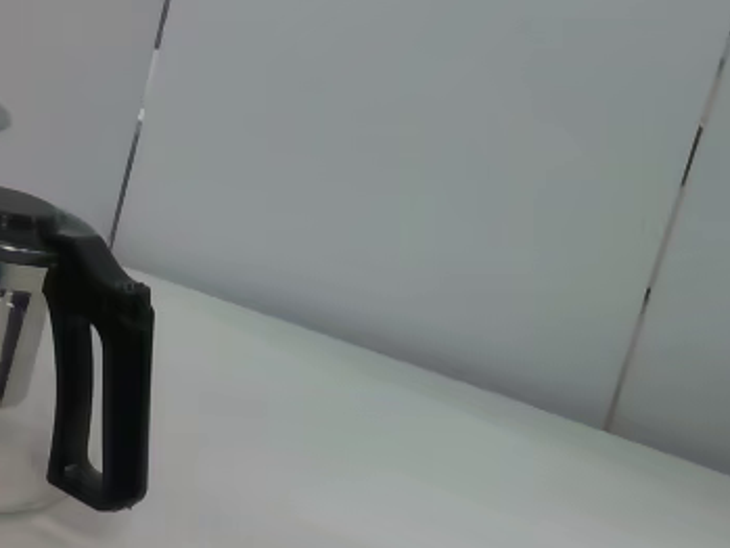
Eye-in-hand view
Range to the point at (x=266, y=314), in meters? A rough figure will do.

0.93

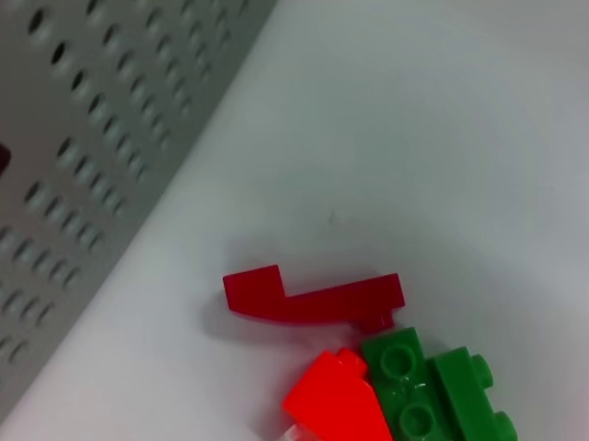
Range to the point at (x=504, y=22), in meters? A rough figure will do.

0.23

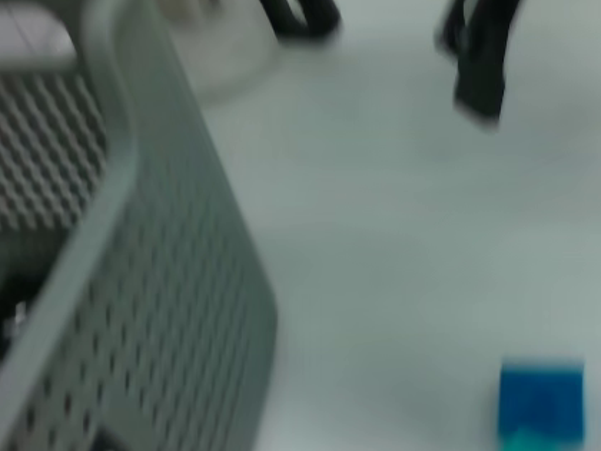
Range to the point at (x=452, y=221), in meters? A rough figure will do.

0.41

